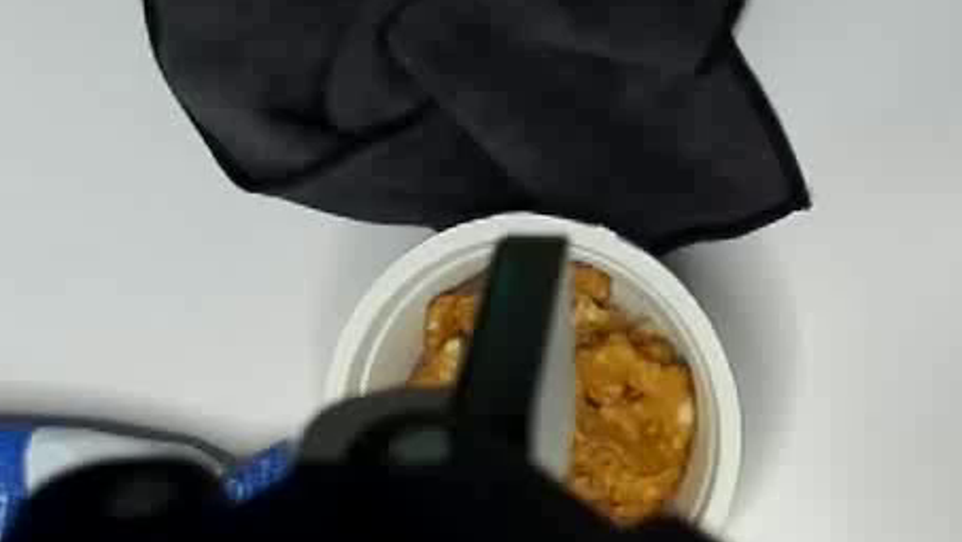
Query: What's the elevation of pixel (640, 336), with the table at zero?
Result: 0.032 m.
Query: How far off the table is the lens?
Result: 0.604 m.
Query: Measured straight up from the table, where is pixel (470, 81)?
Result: 0.033 m.
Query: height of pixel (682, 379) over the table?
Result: 0.033 m.
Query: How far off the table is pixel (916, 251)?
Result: 0.000 m.
